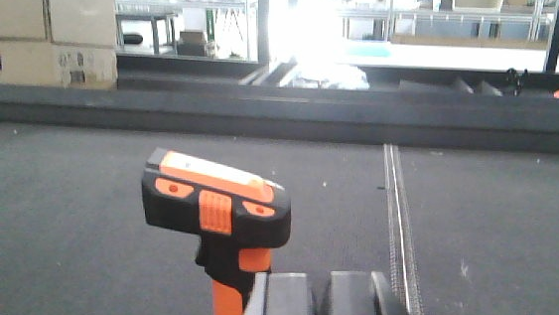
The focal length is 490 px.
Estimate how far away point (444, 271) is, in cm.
55.3
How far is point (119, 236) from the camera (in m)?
0.605
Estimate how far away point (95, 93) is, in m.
0.977
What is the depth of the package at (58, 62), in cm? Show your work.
Physical size ≈ 8.1 cm
Edge pixels: (57, 85), (59, 45)
Size in pixels = √((59 - 57)² + (85 - 45)²) = 40 px
Distance from the camera = focal length · physical size / size in pixels = 490 · 8.1 / 40 = 99.2 cm
